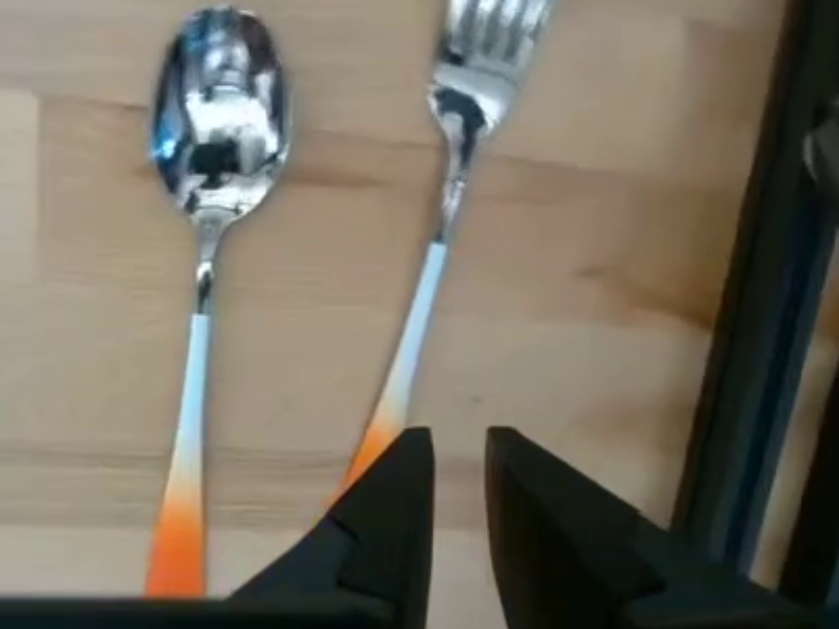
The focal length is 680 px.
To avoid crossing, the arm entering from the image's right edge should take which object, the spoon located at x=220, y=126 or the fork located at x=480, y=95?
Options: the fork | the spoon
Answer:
the fork
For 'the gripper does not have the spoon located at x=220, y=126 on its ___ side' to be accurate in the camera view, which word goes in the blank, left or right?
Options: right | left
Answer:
right
